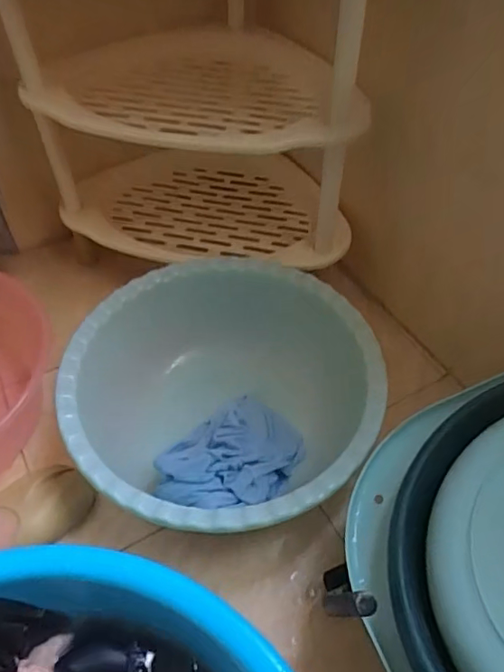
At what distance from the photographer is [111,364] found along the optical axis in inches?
27.18

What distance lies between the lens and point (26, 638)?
44.7cm

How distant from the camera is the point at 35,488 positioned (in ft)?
1.991

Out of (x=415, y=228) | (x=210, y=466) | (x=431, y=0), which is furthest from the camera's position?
(x=415, y=228)

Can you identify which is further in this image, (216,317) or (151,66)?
(151,66)

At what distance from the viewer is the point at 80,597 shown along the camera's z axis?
451 mm

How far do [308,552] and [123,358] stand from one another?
338mm

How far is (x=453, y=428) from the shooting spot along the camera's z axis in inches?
18.42

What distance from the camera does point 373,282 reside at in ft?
2.782

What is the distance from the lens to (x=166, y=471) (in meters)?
0.583

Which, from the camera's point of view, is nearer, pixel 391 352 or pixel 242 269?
pixel 242 269

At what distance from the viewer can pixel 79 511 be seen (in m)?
0.622

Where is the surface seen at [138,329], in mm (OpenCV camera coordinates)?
(-154, -9, 717)

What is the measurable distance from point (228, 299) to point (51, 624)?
0.433m

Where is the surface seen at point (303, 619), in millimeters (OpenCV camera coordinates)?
(55, 302, 562)

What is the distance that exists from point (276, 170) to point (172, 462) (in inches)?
23.44

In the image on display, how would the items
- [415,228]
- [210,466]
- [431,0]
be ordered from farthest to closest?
[415,228], [431,0], [210,466]

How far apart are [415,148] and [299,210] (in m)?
0.229

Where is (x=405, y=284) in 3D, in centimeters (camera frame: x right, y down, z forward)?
(23.4, -7.9, 80.6)

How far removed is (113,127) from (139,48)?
0.247 m

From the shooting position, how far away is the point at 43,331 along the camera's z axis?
76.8 centimetres

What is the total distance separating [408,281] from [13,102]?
24.25 inches
